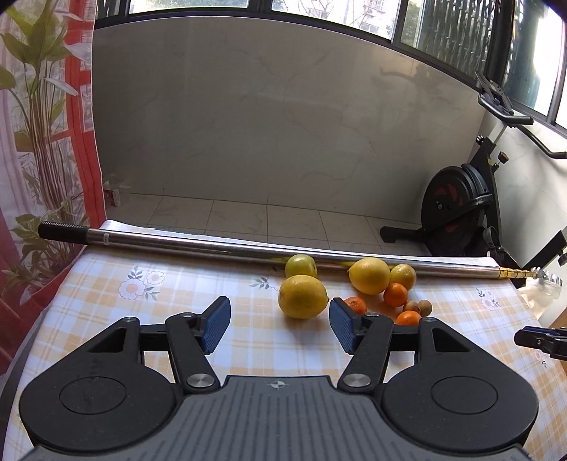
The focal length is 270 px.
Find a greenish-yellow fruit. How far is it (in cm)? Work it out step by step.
Pixel: (300, 265)
Edge pixels: (285, 266), (315, 265)
Span in the image = sqrt((315 - 285)^2 + (266 - 265)^2) = 30 px
Real span ≈ 4.2 cm
Distance from the camera = focal length * real span / span in the image = 270 * 4.2 / 30 = 37.8 cm
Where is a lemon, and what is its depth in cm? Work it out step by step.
Pixel: (302, 298)
Edge pixels: (278, 296), (327, 296)
Span in the image = 327 - 278 = 49 px
Real span ≈ 6.1 cm
Distance from the camera = focal length * real span / span in the image = 270 * 6.1 / 49 = 33.6 cm
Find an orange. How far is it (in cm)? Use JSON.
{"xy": [396, 293], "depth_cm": 35.9}
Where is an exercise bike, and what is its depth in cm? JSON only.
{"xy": [459, 205], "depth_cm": 106.3}
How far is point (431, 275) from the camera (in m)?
0.436
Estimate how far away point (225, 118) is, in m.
1.171
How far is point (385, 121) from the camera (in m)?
1.191
